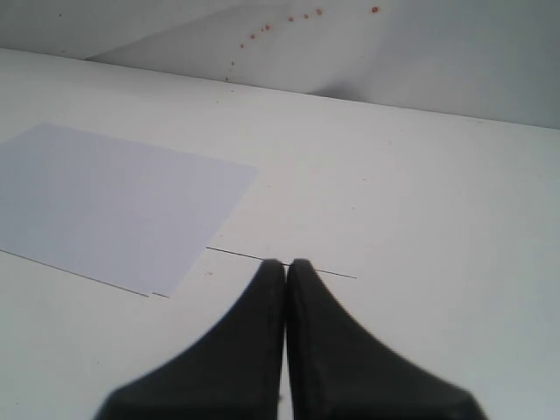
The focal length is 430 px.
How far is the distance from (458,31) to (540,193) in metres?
0.241

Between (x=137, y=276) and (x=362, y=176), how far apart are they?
0.278 meters

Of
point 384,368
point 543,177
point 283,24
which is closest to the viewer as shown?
point 384,368

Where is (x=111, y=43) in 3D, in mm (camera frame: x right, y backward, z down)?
(-264, -687, -236)

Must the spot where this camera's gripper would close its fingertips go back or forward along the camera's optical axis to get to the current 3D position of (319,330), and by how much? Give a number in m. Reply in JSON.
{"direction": "back", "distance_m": 0.041}

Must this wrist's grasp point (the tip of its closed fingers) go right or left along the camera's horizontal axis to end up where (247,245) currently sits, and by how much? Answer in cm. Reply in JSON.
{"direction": "left", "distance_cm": 3.1}

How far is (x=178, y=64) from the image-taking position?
704mm

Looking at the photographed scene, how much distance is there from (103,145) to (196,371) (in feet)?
1.692

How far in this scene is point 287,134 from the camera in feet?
1.923

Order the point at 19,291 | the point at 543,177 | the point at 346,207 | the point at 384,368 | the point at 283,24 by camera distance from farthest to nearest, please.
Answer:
the point at 283,24 → the point at 543,177 → the point at 346,207 → the point at 19,291 → the point at 384,368

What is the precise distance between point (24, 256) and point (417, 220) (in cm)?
36.8

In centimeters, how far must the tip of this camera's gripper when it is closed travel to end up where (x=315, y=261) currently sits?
26.9

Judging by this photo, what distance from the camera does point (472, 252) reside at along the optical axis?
40.9 cm

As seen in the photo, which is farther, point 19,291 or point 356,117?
point 356,117

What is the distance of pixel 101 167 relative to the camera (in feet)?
1.607

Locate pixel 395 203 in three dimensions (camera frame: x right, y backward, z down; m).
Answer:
(0.125, -0.467, 0.012)

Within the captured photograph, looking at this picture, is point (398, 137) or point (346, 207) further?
point (398, 137)

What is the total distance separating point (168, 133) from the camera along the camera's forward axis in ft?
1.860

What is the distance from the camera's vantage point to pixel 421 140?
1.956ft

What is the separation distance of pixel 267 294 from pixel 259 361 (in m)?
0.028

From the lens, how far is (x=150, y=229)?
40.8 centimetres

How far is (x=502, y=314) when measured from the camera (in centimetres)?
35.0

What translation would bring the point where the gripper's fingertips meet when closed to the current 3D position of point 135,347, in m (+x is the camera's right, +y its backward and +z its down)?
(-0.103, -0.185, 0.076)

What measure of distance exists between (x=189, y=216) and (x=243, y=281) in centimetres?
10.2

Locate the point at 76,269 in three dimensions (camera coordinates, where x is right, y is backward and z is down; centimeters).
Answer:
(-16.8, -36.2, 6.5)

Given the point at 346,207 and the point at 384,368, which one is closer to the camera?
the point at 384,368

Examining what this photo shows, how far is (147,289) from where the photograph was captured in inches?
13.73
